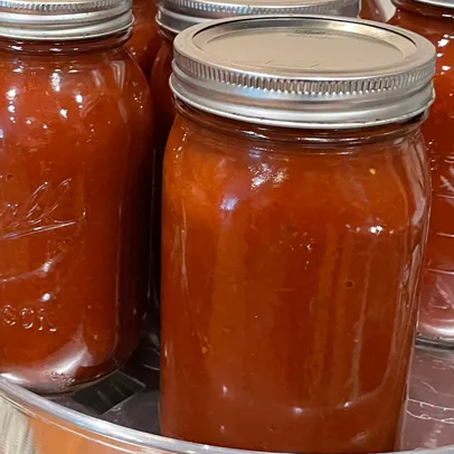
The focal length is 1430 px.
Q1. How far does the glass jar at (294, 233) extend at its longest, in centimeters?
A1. 16.4

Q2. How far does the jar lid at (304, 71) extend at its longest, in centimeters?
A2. 9.3

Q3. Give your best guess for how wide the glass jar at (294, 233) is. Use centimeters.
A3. 9.7

